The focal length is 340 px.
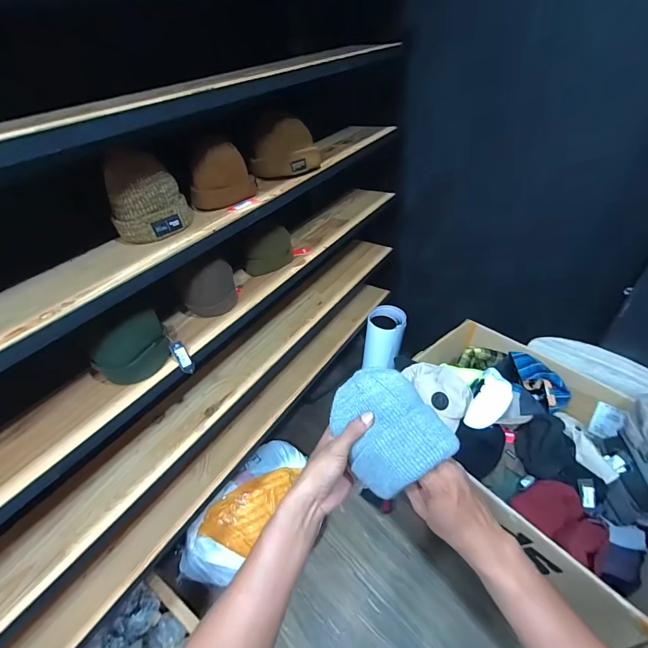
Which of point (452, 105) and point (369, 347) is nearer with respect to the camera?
point (452, 105)

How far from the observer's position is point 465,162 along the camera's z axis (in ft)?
3.635

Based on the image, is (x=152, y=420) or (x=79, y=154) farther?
(x=152, y=420)

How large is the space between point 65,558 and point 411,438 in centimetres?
76.8

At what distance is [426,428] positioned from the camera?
392 mm

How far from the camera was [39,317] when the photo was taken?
1.660 feet

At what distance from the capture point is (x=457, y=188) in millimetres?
1154

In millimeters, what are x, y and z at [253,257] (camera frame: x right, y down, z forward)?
(-198, -186, 957)

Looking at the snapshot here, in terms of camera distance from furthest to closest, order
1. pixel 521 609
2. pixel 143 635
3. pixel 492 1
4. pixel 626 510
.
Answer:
pixel 143 635
pixel 492 1
pixel 626 510
pixel 521 609

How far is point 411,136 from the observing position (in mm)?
1183

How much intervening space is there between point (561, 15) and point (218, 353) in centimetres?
129.0

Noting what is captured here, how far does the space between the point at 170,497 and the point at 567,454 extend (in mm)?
1048

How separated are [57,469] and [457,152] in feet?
4.342

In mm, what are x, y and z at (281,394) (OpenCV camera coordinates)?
(-150, 247, 1193)

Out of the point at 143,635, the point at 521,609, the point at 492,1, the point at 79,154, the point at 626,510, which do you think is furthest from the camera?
the point at 143,635

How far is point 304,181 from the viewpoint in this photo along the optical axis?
2.764 ft

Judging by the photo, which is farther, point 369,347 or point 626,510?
point 369,347

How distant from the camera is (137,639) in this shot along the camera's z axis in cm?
107.1

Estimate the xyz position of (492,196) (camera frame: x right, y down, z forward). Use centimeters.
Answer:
(53.7, -40.5, 108.5)

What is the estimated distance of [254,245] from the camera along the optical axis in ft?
3.118

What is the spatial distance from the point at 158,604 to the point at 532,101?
1.951 metres

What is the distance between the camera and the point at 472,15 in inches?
38.36

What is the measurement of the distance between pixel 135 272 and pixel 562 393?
3.639 feet
